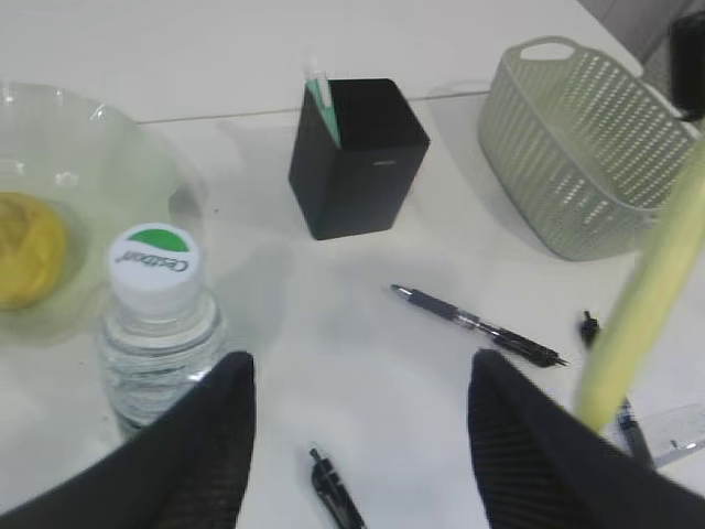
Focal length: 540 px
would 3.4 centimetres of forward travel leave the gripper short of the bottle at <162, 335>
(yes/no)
yes

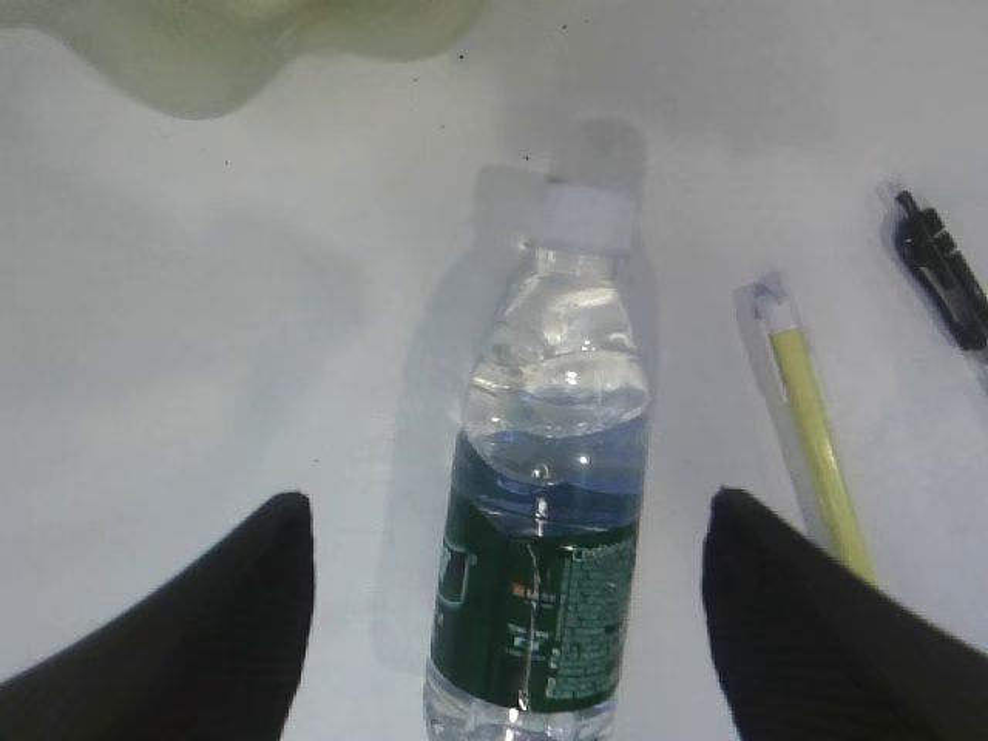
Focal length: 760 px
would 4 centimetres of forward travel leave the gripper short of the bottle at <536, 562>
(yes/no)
yes

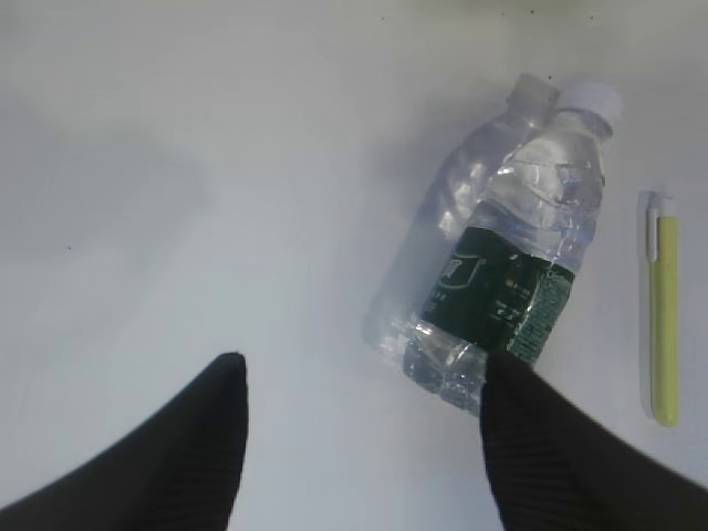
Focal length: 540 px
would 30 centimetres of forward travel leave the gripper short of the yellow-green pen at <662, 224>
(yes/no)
no

